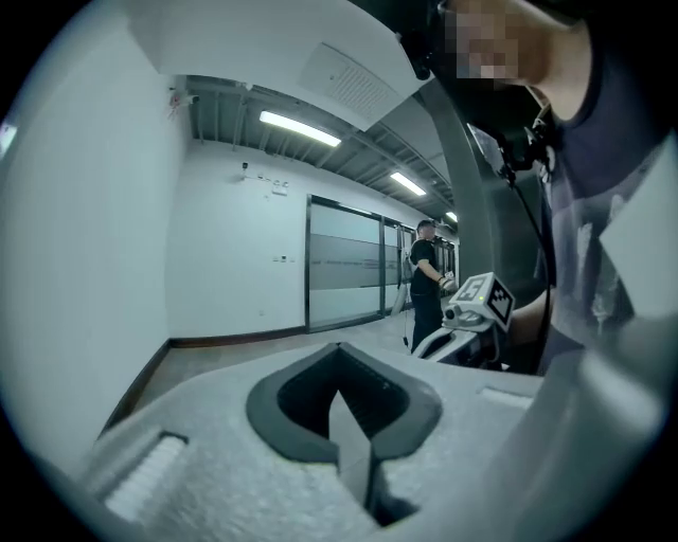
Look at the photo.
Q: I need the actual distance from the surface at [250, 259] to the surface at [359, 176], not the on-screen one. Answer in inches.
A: About 116.5in.
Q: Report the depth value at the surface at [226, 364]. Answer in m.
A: That's 1.468m.
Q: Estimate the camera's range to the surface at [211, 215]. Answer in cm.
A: Maybe 198.5cm.
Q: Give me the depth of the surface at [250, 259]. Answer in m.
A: 2.309m from the camera.
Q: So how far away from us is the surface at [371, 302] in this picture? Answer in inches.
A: That's 146.2in.
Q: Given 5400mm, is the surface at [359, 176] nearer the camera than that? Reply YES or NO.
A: YES
